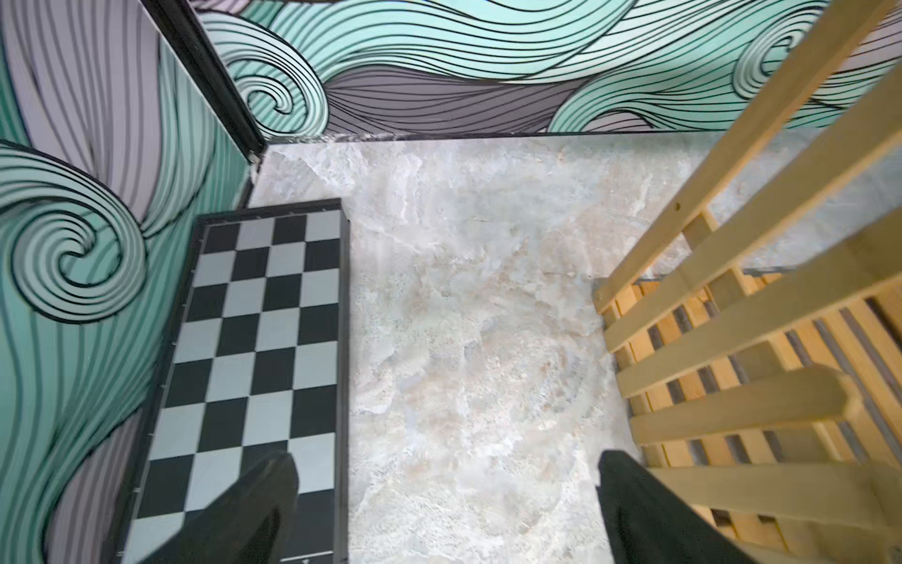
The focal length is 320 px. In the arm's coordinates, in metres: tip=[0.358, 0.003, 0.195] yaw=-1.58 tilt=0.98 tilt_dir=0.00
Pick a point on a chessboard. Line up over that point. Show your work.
Chessboard: pixel (263, 342)
Where the gripper would land: (448, 471)
Offset right in the image ≈ -0.163 m
Offset up in the image ≈ 0.095 m
Image right, in the arm's axes = (cos(yaw), sin(yaw)) = (cos(-1.58), sin(-1.58)) = (-0.009, -1.000)
Image up, in the arm's axes = (-sin(yaw), cos(yaw)) = (1.000, -0.009)
Move = offset right * image right + offset up * image up = -0.163 * (-0.009, -1.000) + 0.095 * (1.000, -0.009) = (0.096, 0.162) m
Goal = tip + move = (0.358, 0.003) + (0.096, 0.162) = (0.454, 0.165) m
Distance to move = sqrt(0.096^2 + 0.162^2) = 0.188 m
Already lined up (within 0.02 m)? 0.188 >= 0.02, so no
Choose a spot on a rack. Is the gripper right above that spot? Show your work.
Rack: pixel (757, 342)
Where the gripper would land: (448, 471)
Offset right in the image ≈ 0.161 m
Offset up in the image ≈ 0.054 m
Image right, in the arm's axes = (cos(yaw), sin(yaw)) = (cos(-1.58), sin(-1.58)) = (-0.009, -1.000)
Image up, in the arm's axes = (-sin(yaw), cos(yaw)) = (1.000, -0.009)
Move = offset right * image right + offset up * image up = 0.161 * (-0.009, -1.000) + 0.054 * (1.000, -0.009) = (0.053, -0.161) m
Goal = tip + move = (0.358, 0.003) + (0.053, -0.161) = (0.411, -0.158) m
Distance to move = sqrt(0.053^2 + (-0.161)^2) = 0.169 m
Lined up (within 0.02 m)? 0.169 >= 0.02, so no
